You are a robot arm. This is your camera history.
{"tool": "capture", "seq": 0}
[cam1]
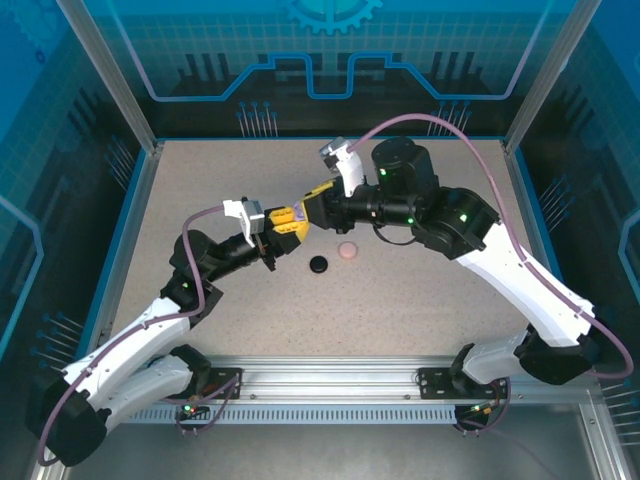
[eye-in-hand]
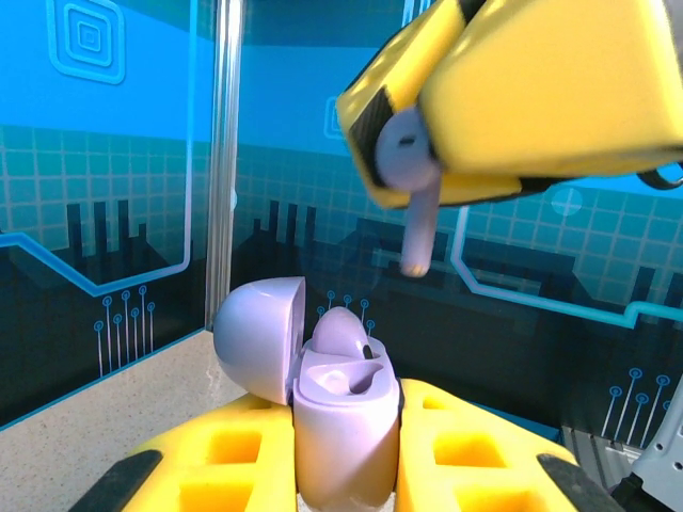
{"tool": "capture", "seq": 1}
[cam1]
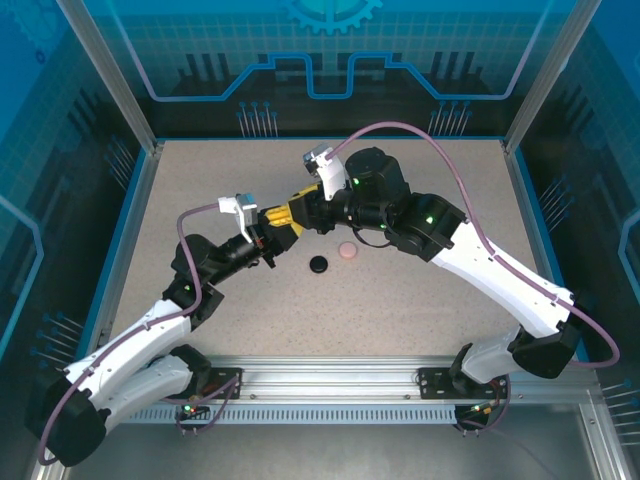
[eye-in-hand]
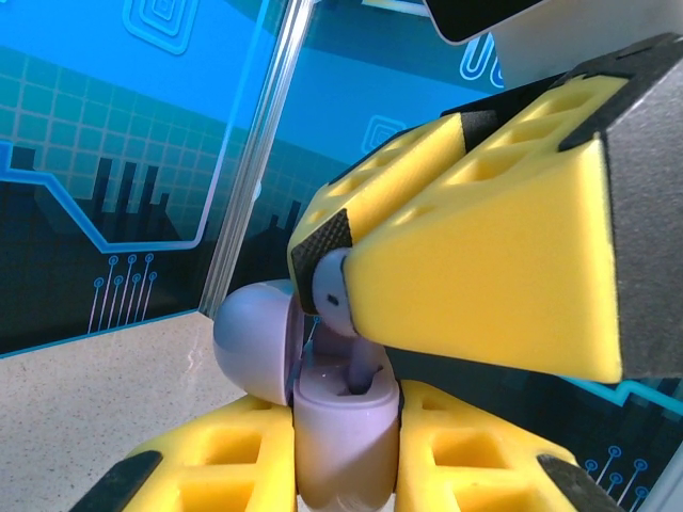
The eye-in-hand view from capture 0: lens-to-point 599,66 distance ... 2.4 inches.
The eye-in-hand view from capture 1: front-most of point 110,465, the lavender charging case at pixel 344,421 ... The lavender charging case at pixel 344,421.
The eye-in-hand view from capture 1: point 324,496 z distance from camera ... 2.8 inches.
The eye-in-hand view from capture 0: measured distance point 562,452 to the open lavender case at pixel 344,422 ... 1.3 inches.
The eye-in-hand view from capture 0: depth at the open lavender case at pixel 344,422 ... 2.7 inches.
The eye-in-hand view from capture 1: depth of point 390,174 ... 3.6 inches.
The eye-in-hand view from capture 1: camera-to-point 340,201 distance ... 3.5 inches.
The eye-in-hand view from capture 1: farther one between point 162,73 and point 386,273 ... Point 162,73.
